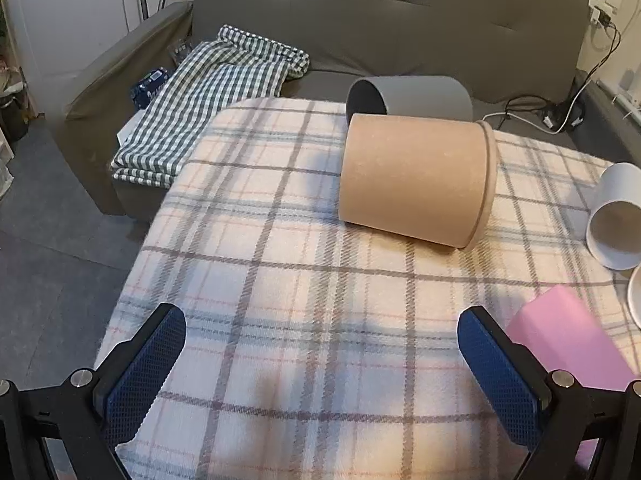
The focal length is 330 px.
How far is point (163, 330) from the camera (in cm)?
8.8
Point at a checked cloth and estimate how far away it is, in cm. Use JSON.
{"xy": [322, 407], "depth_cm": 15.0}
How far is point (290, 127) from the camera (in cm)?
31.0
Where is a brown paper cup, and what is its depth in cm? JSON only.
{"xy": [421, 178], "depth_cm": 17.8}
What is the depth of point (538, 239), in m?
0.238
